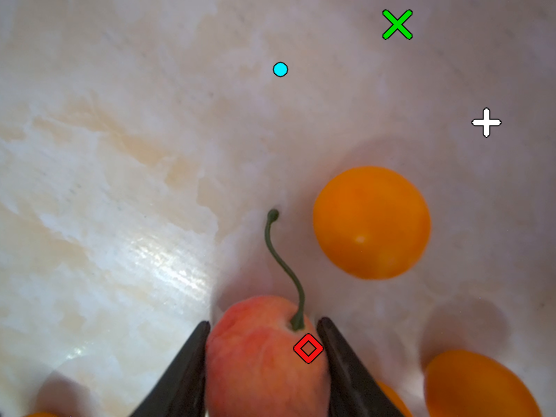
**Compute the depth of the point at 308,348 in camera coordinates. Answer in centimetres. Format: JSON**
{"estimate_cm": 7}

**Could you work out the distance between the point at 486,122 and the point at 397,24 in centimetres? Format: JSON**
{"estimate_cm": 5}

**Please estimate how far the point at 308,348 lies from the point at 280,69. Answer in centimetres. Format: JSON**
{"estimate_cm": 9}

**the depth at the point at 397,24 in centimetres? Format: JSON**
{"estimate_cm": 8}

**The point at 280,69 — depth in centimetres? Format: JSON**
{"estimate_cm": 8}

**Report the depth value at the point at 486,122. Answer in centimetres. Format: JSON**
{"estimate_cm": 9}

